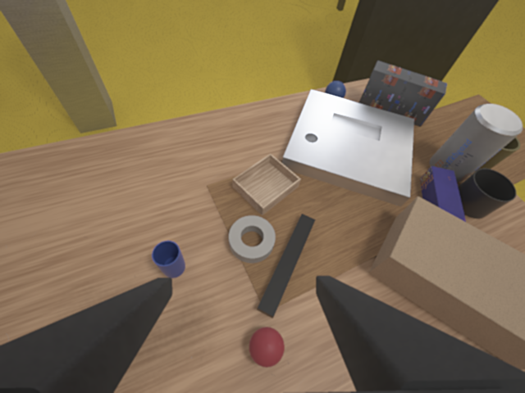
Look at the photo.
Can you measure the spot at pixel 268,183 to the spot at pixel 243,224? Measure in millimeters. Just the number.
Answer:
94
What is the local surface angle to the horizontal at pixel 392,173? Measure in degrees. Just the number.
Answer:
0
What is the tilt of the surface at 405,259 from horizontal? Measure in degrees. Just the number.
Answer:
1
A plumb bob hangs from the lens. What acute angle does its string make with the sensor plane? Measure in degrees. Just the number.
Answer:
57
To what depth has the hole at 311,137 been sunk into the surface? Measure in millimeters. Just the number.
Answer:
20
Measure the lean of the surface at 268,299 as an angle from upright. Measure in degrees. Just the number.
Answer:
90
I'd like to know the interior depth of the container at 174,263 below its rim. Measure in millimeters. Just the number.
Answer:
49
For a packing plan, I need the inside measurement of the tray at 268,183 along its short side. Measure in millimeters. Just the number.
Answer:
64
